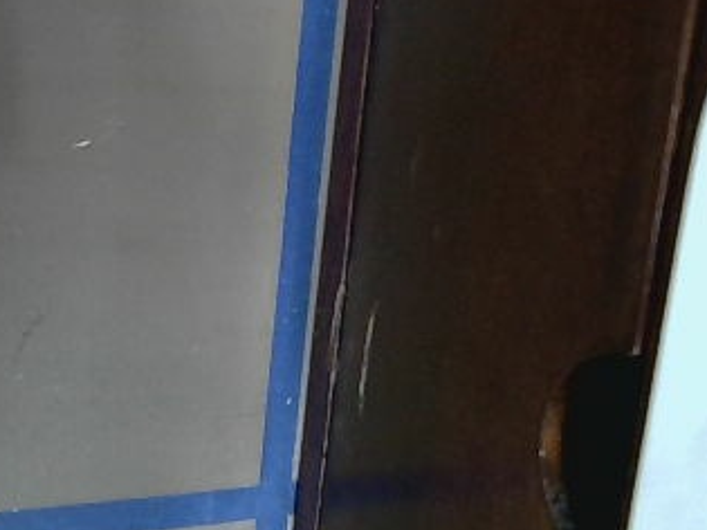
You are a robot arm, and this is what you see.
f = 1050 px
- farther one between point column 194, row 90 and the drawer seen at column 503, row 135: point column 194, row 90
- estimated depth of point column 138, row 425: 27.4 centimeters
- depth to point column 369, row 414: 26.9 centimeters
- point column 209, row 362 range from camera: 27.9 centimeters
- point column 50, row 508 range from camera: 26.9 centimeters
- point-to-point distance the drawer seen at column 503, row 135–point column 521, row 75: 1.3 centimeters
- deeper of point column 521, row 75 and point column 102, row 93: point column 102, row 93
